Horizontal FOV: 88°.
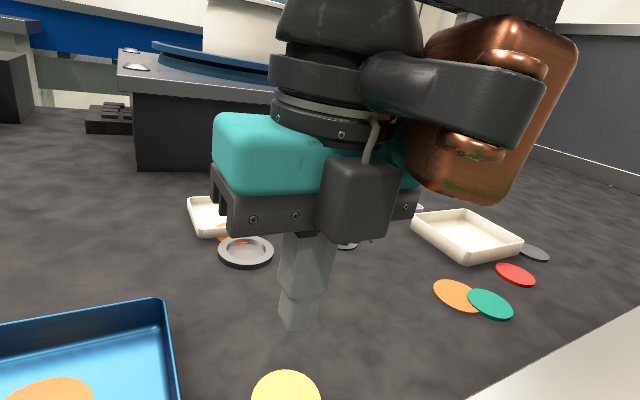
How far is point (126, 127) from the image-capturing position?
2.492ft

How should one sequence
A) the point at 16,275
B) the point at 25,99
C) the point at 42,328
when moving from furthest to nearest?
the point at 25,99
the point at 16,275
the point at 42,328

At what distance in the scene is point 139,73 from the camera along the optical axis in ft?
1.791

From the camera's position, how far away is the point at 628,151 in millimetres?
1192

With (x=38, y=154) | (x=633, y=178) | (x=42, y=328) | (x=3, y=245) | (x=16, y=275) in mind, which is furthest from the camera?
(x=633, y=178)

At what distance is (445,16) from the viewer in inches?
163.70

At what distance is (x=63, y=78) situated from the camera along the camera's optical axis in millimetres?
1614

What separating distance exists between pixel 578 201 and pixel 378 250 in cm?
74.0

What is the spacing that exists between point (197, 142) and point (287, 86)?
20.54 inches

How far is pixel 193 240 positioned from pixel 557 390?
1.268 feet

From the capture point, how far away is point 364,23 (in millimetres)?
124

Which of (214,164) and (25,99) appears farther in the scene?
(25,99)

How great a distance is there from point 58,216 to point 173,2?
3.204 m

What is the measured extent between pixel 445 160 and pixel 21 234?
0.465 metres

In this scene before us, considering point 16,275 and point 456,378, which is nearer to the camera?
point 456,378

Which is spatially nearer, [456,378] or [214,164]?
[214,164]

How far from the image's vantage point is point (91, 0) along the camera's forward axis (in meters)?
2.667

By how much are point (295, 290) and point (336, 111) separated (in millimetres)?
110

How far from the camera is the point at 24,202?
43.9 cm

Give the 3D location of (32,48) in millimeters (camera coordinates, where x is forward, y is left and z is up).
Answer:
(1526, 1323, 697)

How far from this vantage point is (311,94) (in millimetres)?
139

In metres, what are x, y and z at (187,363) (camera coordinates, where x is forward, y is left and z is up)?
(0.265, 0.106, -0.130)

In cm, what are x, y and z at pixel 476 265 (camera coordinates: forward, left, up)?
(48.4, -22.9, -9.6)
